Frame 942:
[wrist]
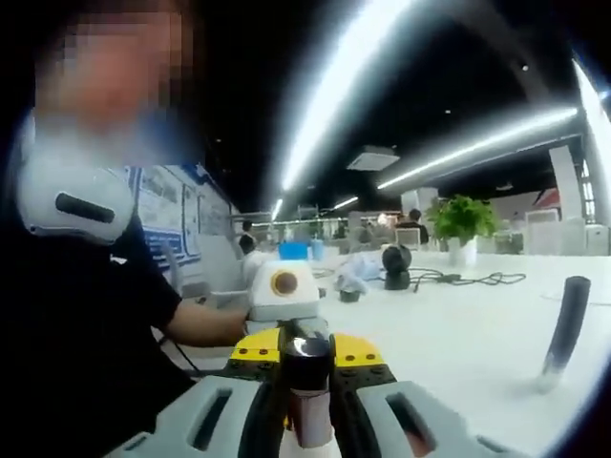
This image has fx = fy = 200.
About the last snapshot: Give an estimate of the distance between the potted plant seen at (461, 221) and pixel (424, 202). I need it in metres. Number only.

4.12

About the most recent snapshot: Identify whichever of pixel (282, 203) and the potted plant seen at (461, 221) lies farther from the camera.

pixel (282, 203)

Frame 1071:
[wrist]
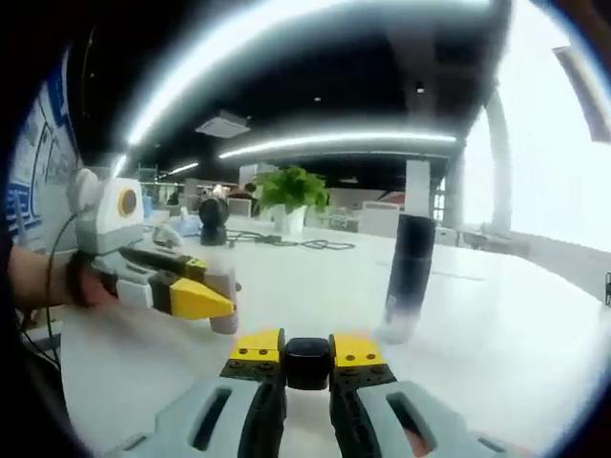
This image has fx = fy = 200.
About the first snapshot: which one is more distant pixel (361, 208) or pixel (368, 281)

pixel (361, 208)

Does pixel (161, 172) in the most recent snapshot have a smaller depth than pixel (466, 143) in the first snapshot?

No.

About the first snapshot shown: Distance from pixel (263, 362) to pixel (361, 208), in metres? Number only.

5.31

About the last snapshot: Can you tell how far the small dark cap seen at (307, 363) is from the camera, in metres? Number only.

0.08

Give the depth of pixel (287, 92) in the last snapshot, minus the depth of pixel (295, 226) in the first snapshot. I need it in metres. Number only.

-3.01

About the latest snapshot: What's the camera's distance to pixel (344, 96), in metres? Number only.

2.47

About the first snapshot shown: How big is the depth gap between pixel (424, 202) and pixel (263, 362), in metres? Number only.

4.13

